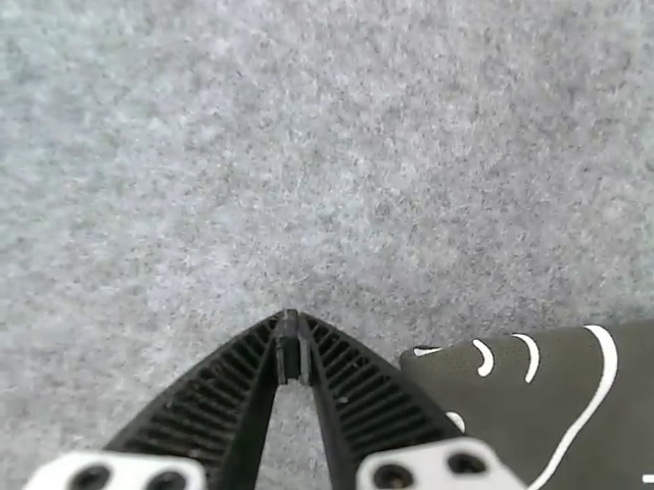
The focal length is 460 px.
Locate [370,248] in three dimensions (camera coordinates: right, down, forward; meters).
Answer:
(0.016, 0.002, 0.140)

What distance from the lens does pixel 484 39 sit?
0.459 ft

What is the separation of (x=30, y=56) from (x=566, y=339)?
0.541 feet

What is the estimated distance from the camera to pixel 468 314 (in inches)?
5.73

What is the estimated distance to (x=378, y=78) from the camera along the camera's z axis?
0.137 m

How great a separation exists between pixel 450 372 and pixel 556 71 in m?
0.096

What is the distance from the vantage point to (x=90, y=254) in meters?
0.130

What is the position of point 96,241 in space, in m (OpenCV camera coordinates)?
(-0.061, 0.000, 0.130)

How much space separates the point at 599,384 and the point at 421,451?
84mm

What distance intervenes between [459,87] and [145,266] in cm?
10.6

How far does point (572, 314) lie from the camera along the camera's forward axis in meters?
0.150

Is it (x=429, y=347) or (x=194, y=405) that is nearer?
(x=194, y=405)

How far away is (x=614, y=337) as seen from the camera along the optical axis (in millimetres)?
131

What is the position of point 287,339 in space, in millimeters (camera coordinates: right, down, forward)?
(-7, 24, 114)

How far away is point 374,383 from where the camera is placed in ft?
0.316

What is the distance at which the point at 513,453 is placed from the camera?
0.131 metres

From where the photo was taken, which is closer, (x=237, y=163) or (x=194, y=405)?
(x=194, y=405)

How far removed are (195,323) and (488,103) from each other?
10.9cm

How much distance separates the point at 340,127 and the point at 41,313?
0.325 feet

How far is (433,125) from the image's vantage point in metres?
0.140

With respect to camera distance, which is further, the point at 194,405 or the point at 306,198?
the point at 306,198
